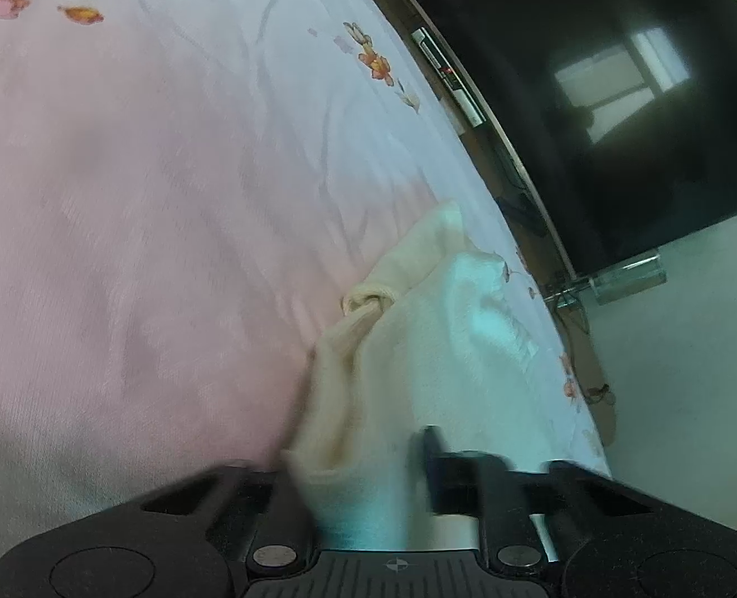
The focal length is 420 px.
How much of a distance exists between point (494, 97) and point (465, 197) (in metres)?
0.582

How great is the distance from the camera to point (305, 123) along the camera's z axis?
8.03 inches

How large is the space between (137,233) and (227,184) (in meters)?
0.046

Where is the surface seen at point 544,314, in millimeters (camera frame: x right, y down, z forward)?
(196, 15, 436)

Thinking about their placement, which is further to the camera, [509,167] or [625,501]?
[509,167]

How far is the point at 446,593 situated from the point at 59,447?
8.7cm

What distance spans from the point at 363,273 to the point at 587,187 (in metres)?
0.756

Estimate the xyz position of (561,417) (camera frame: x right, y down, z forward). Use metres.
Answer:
(0.187, 0.113, 0.362)

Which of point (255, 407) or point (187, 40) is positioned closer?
point (255, 407)

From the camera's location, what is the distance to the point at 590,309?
3.481 ft

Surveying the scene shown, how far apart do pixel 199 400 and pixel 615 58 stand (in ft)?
3.005

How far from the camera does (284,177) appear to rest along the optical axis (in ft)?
0.575

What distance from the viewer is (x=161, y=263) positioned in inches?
4.51

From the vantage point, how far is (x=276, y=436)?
12.2 centimetres

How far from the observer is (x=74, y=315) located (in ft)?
0.288

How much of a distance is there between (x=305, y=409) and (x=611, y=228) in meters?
0.835

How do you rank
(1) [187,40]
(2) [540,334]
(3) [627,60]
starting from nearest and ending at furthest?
(1) [187,40]
(2) [540,334]
(3) [627,60]

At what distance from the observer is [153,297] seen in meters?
0.109

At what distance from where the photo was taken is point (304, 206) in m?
0.179

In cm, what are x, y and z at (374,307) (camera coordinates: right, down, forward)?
(0.2, 0.3, 17.0)

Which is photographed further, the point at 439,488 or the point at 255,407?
the point at 255,407

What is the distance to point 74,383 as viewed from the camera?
82 millimetres

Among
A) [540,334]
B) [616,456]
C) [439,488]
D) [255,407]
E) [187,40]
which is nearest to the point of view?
[439,488]
